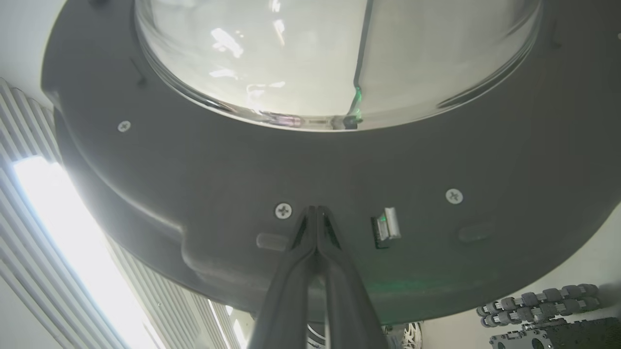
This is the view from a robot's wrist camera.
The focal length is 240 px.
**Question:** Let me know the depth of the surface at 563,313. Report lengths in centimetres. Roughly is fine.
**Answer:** 35 cm

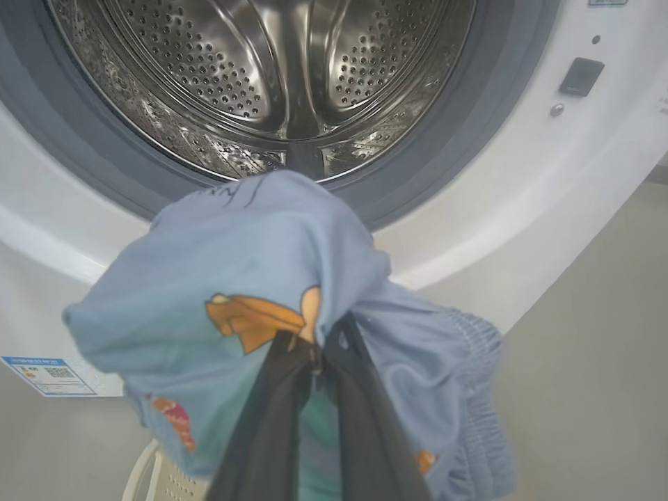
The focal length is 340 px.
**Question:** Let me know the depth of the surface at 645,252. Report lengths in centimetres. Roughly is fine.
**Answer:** 91 cm

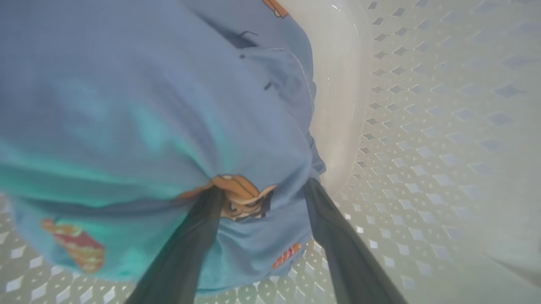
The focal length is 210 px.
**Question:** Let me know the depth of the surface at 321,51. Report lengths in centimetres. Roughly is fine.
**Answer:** 16 cm

